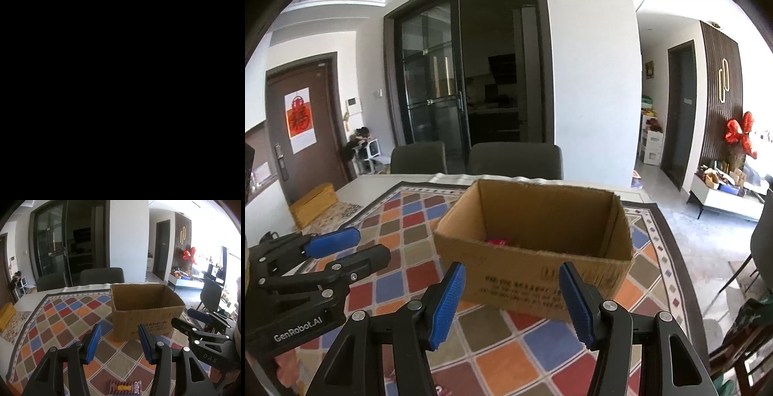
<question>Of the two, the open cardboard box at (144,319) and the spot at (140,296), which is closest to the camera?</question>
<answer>the open cardboard box at (144,319)</answer>
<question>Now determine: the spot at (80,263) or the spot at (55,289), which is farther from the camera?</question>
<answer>the spot at (80,263)</answer>
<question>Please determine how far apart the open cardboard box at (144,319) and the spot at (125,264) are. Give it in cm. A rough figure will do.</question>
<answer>approx. 129 centimetres</answer>
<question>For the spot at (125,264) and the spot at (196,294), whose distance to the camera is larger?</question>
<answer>the spot at (196,294)</answer>
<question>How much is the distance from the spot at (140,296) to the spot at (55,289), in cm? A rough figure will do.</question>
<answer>approx. 80 centimetres</answer>
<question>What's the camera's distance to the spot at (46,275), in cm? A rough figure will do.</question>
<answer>approx. 69 centimetres</answer>
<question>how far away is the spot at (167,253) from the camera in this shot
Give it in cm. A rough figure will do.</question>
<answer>approx. 239 centimetres</answer>
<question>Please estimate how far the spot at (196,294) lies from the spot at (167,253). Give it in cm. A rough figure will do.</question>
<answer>approx. 159 centimetres</answer>
